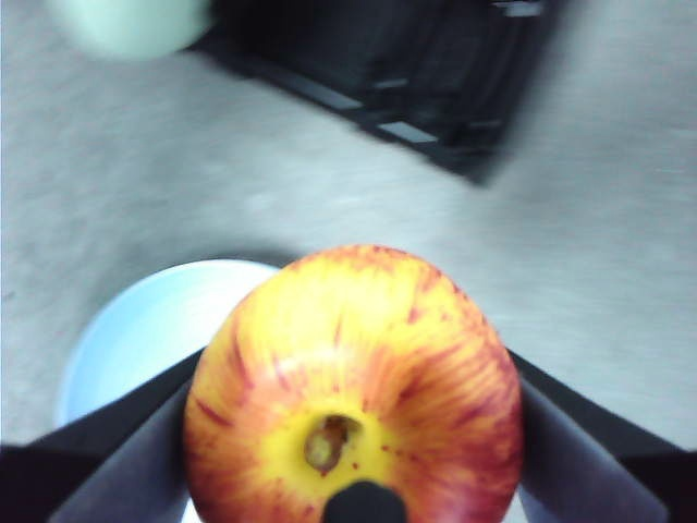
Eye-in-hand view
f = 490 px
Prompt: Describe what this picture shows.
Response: A red and yellow apple is held close to the camera between the gripper's fingers, above a gray surface with a pale, round plate-like object, a black object and a pale green rounded object.

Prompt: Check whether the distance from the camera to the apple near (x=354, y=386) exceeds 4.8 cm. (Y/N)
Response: Y

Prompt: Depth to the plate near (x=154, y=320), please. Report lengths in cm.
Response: 32.1

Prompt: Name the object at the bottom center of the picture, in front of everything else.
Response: A red and yellow apple

